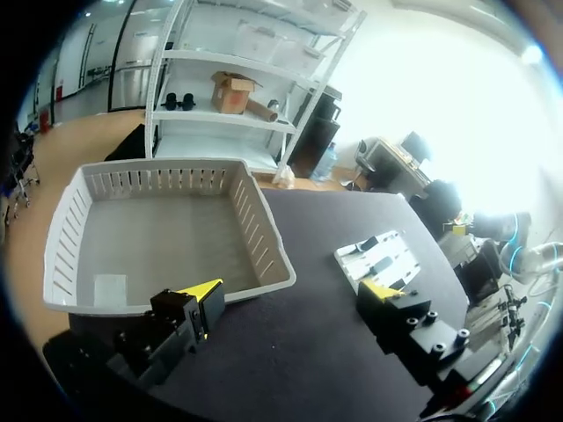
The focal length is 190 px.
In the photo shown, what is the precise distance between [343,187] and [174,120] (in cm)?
203.0

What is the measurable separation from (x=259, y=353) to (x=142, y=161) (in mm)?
344

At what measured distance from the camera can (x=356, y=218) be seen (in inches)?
19.35

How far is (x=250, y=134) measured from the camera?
173.5cm

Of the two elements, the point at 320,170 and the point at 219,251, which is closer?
the point at 219,251

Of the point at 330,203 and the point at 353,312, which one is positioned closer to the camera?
the point at 353,312

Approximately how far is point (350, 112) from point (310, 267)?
2.16m

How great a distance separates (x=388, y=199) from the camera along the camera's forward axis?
706 millimetres

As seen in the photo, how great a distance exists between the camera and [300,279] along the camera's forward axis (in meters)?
0.29

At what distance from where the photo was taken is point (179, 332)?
0.168 feet

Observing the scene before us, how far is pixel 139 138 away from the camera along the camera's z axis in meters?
0.99

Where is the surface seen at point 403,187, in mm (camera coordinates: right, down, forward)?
(1581, -382, 2220)

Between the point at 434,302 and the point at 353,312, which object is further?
the point at 434,302

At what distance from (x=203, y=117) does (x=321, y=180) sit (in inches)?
56.11

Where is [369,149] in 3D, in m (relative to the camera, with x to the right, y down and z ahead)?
(1.185, -0.980, 2.444)

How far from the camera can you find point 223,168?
0.32 meters

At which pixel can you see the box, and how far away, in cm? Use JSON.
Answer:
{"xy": [264, 233], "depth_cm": 25.1}

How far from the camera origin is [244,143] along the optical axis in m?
1.73
